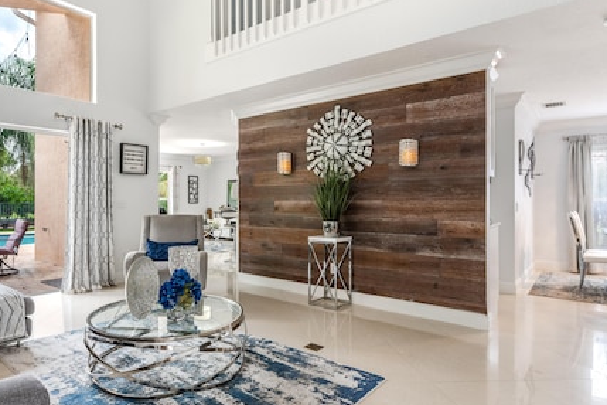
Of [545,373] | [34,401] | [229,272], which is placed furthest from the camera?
[229,272]

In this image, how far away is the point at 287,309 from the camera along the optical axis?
429 cm

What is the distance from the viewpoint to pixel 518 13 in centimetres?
294

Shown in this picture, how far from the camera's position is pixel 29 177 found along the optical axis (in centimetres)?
443

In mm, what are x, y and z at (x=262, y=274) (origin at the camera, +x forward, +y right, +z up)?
(5241, -566, -931)

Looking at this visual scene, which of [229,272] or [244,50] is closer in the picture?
[244,50]

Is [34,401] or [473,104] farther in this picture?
[473,104]

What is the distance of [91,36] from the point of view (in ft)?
15.6

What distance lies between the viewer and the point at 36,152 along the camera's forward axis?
177 inches

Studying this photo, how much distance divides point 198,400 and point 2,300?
5.51ft

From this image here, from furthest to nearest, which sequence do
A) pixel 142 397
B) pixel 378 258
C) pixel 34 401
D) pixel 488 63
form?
pixel 378 258, pixel 488 63, pixel 142 397, pixel 34 401

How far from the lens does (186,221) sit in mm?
4552

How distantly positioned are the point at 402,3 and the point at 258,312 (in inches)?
123

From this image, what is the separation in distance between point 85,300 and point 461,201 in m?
3.99

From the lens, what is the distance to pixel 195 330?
2.25 m

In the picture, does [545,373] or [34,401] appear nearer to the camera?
[34,401]

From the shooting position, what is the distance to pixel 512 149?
535 centimetres

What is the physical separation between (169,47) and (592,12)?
14.3 feet

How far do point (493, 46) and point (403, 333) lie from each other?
8.29 ft

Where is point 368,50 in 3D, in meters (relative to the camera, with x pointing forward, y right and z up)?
(3.55, 0.54, 1.32)

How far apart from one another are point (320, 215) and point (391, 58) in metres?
1.85

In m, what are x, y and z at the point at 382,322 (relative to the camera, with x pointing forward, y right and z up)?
(3.93, 0.71, -1.12)

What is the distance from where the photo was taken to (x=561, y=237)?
733cm
